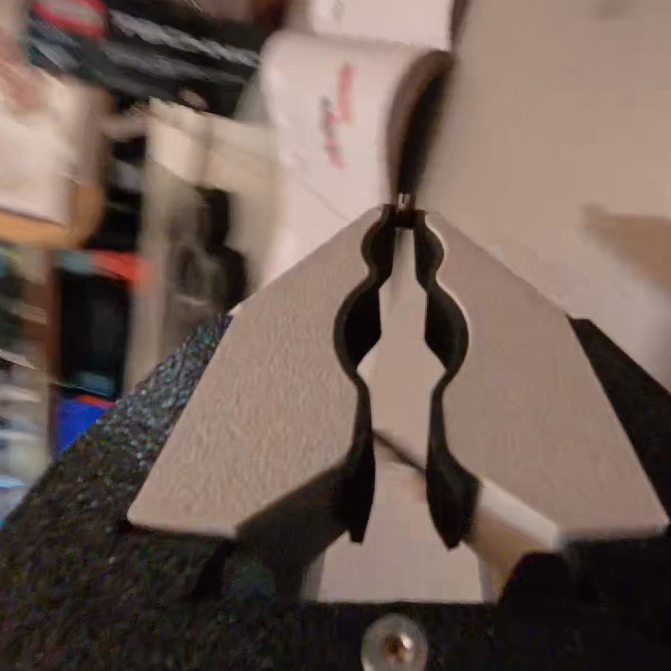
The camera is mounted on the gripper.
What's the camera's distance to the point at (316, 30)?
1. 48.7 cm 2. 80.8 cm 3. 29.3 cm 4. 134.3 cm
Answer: 3
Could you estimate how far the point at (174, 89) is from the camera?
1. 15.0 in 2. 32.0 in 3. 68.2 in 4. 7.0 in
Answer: 1
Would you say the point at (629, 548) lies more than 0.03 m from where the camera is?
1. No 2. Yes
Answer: 2
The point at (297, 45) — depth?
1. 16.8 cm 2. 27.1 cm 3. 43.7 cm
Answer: 2
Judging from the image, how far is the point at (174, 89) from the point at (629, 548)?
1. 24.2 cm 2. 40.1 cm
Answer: 2
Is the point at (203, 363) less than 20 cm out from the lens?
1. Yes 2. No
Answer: 1
